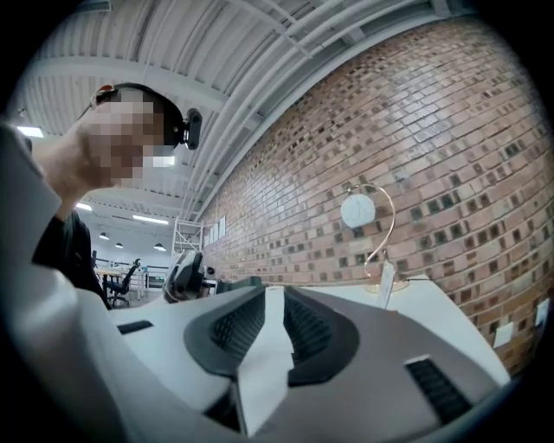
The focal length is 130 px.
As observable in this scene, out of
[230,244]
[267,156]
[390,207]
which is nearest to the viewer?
[390,207]

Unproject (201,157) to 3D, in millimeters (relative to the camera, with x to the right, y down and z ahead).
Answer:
(-1206, -1004, 1809)

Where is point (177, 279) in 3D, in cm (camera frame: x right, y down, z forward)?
(-14.7, 8.8, 15.6)

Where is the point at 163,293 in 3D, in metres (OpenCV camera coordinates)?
(-0.202, 0.132, 0.170)

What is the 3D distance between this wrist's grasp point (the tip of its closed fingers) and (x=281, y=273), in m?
0.81

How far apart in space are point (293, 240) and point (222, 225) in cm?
134.6

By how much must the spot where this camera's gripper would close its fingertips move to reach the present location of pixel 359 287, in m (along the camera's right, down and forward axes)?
(0.333, 0.215, 0.323)

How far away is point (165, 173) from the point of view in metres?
2.11

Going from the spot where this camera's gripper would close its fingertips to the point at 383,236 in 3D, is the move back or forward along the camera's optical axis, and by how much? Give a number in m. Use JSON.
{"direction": "forward", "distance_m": 0.350}

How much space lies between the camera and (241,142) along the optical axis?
2048 millimetres

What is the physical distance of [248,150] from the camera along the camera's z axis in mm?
1650

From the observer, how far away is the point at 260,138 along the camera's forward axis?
1.45 meters

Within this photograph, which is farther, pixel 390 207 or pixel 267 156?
pixel 267 156

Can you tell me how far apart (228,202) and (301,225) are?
134.3 cm

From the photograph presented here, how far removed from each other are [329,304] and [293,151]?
1080 millimetres

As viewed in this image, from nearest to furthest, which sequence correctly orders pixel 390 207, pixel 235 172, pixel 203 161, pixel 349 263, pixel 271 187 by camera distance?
pixel 390 207
pixel 349 263
pixel 271 187
pixel 235 172
pixel 203 161

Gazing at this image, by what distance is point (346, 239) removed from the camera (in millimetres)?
579

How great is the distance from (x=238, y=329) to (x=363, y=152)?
0.80 meters

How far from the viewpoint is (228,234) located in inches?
64.22

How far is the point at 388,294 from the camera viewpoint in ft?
0.43

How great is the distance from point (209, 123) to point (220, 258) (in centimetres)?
207.2

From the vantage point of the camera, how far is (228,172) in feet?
6.81

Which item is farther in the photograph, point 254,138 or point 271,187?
point 254,138

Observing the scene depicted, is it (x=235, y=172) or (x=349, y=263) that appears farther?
(x=235, y=172)

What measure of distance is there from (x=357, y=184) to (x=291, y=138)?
2.381ft

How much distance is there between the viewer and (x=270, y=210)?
3.465ft

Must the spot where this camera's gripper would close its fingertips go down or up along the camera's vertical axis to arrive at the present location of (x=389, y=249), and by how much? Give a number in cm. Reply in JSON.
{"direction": "down", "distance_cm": 6.9}
